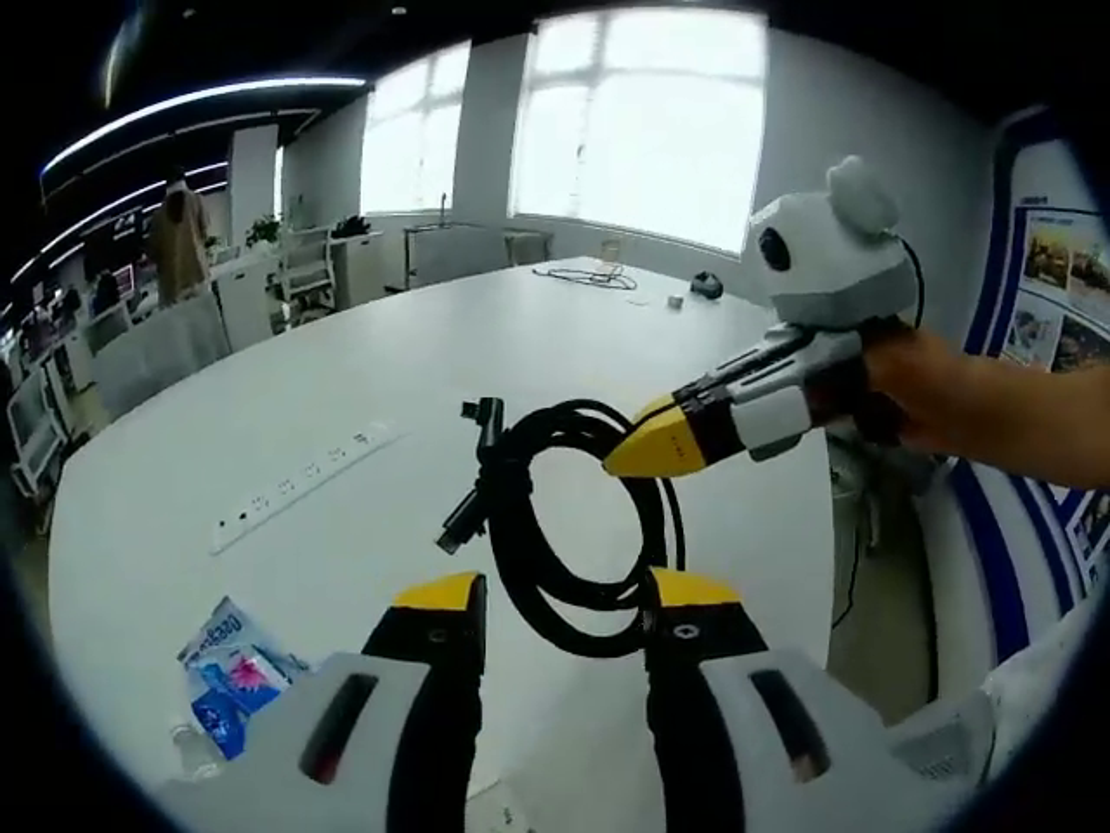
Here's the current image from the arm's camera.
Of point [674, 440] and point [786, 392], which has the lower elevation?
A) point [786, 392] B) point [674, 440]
B
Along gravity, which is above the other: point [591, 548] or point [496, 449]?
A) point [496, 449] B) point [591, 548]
A
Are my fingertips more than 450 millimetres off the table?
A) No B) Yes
A
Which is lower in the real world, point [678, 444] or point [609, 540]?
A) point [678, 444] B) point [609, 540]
B
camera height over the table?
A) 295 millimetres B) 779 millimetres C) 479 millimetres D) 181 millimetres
A
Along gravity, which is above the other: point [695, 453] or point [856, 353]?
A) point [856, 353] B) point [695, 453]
A
